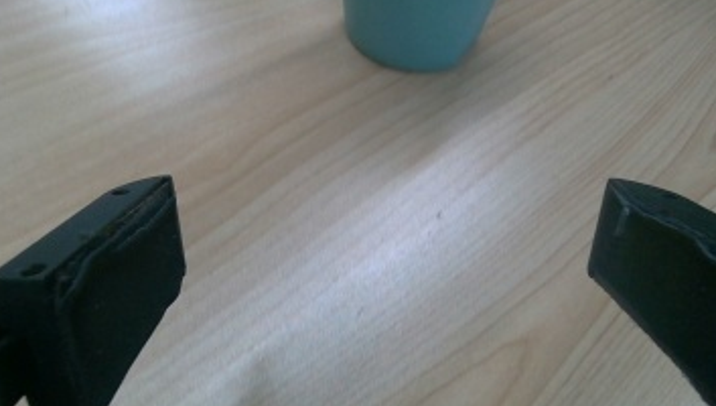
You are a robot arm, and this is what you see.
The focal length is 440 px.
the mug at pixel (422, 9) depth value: 0.191 meters.
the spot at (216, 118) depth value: 0.197 meters.
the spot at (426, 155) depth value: 0.192 meters.
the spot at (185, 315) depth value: 0.150 meters.
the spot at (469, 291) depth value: 0.160 meters.
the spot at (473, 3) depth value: 0.193 meters.
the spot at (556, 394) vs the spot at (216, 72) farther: The spot at (216, 72).
